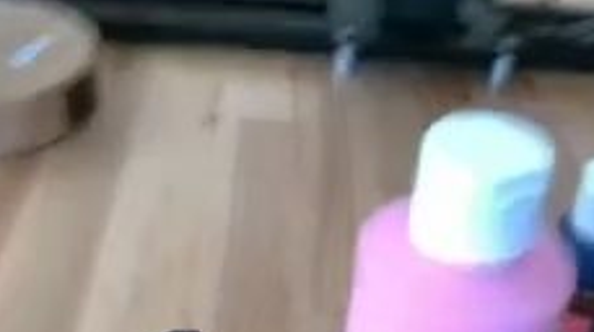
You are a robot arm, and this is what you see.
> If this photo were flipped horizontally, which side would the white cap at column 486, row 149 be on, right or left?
Left
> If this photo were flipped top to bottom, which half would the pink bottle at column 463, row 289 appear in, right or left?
Right
